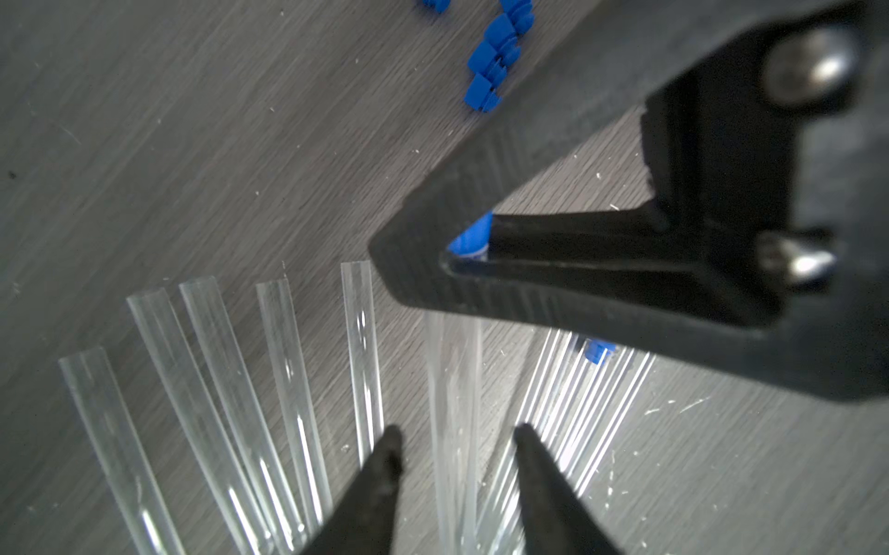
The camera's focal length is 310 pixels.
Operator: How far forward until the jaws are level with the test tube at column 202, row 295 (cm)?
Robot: approximately 8.6 centimetres
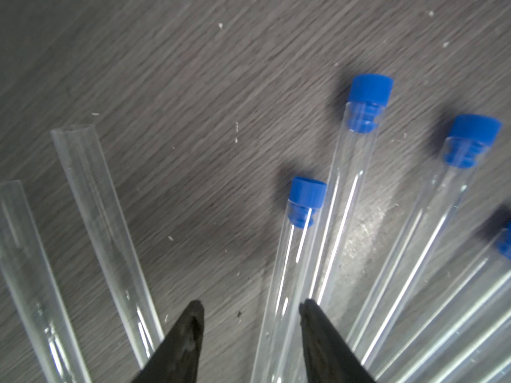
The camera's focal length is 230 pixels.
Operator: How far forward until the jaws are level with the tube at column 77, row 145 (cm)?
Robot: approximately 3.8 centimetres
